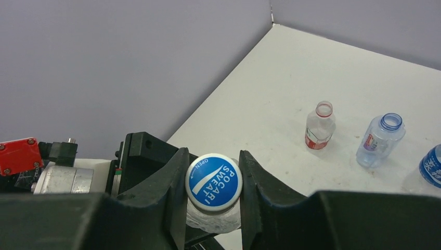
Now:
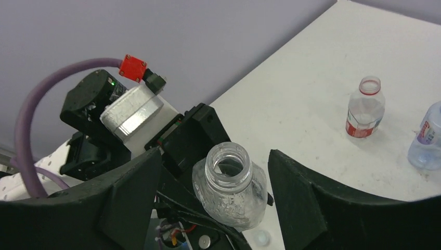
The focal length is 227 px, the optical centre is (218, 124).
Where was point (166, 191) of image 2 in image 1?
moved
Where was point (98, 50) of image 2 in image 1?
[49, 102]
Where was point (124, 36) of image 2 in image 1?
[78, 83]
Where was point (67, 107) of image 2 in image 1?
moved
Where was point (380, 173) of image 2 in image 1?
[340, 177]
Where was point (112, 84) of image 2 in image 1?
moved
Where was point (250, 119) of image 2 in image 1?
[217, 144]
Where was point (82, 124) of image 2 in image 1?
moved
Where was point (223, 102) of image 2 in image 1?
[187, 130]
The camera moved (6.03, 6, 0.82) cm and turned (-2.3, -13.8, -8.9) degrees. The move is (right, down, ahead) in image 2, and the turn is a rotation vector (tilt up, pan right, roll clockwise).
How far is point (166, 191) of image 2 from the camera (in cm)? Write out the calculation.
In image 1: it moved, so can't triangulate
Depth ≈ 20.3 cm
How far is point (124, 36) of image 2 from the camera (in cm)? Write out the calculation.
In image 1: (78, 83)
Lens distortion: small
Corrected for the turn = (78, 83) rotated by (2.3, 13.8, 8.9) degrees = (151, 63)
Shift in x = 151 − 124 = 27 px
Pixels from centre = 151 − 218 = -67 px
Depth = (focal length × move right − pixels from centre × move ahead) / shift = (227 × 6.03 − (-67) × 0.82) / 27 = (1368.81 − (-54.94)) / 27 = 1423.75 / 27 = 52.7 cm
